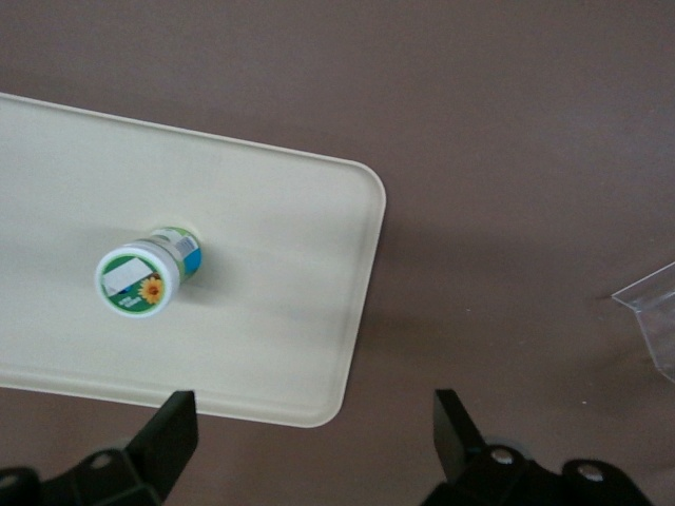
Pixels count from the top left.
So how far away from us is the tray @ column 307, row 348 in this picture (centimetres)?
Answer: 39.9 centimetres.
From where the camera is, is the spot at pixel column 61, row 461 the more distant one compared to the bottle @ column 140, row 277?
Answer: Yes.
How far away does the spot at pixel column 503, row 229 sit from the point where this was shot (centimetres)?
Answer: 37.9 centimetres.
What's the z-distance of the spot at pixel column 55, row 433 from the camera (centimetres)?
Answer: 41.2 centimetres.
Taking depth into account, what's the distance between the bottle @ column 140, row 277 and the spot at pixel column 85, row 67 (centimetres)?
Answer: 18.5 centimetres.
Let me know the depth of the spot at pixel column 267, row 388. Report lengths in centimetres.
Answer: 40.9 centimetres.
